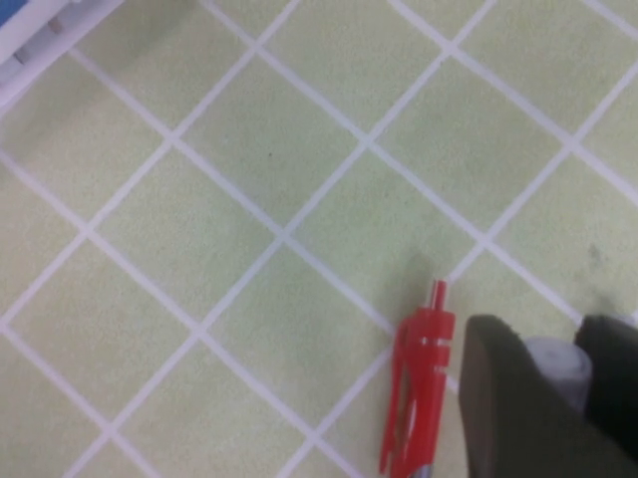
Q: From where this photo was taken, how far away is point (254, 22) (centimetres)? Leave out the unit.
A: 20.0
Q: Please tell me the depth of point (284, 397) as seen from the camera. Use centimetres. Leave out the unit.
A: 18.7
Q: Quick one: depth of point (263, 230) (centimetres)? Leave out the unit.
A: 19.3
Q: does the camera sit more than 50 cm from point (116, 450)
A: no
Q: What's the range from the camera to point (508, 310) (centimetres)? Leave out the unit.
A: 18.7
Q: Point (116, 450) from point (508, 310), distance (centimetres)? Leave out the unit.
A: 12.9
